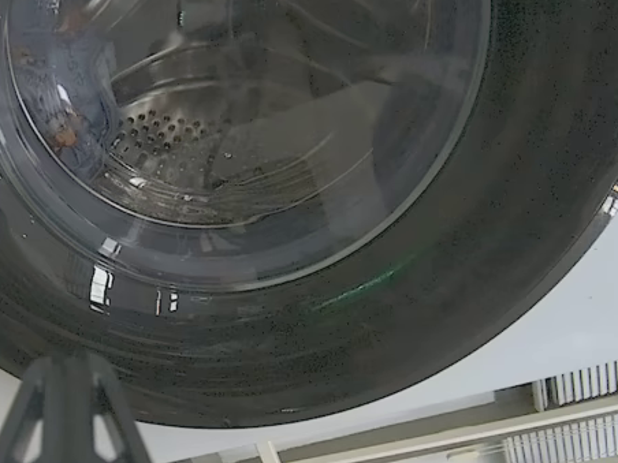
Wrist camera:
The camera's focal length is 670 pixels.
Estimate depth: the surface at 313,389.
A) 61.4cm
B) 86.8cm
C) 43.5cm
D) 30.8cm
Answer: C) 43.5cm
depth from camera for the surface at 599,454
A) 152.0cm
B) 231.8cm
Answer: A) 152.0cm
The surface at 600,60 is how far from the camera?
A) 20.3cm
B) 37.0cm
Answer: B) 37.0cm
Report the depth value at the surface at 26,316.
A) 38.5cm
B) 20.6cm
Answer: A) 38.5cm
